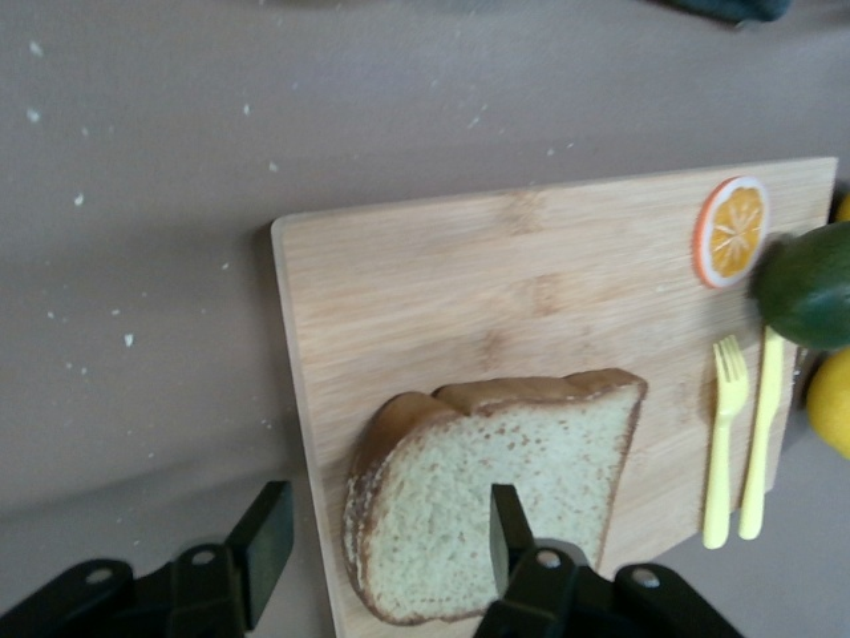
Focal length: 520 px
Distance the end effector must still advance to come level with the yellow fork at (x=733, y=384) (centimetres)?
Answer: Looks like 12.8 cm.
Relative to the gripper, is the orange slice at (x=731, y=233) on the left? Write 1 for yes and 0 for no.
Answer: 0
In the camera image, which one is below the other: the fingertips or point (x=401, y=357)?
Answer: The fingertips appear below point (x=401, y=357) in the camera image.
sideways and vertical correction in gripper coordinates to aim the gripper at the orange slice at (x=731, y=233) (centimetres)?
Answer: The gripper should go 16.9 cm to the right and 9.3 cm up.
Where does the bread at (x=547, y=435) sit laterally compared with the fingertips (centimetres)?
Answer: 6.3 cm to the right, roughly.
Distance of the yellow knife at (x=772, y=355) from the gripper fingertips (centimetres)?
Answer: About 27.7 cm from the yellow knife at (x=772, y=355).
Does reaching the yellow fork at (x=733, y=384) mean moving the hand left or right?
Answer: My answer: right.
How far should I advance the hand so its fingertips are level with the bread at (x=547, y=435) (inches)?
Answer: That'd be 2.3 in.
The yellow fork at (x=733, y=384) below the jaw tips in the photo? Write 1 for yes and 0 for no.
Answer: 0.
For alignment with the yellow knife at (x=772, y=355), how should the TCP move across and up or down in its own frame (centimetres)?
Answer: Aligning the claw with the yellow knife at (x=772, y=355) in the end effector's frame takes 22.8 cm to the right and 2.0 cm up.
